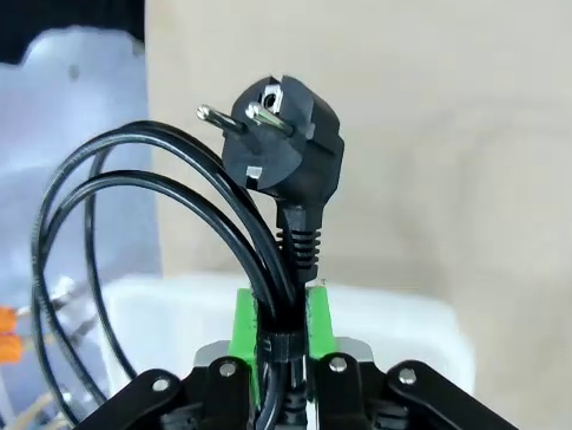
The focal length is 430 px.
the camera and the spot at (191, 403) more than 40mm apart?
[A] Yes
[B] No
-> [A]
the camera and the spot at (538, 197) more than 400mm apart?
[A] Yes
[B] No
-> [B]
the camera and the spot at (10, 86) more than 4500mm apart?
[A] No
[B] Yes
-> [A]
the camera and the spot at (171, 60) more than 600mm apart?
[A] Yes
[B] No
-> [B]
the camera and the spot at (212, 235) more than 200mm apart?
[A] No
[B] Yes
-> [B]
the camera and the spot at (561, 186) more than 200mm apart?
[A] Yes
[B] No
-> [A]
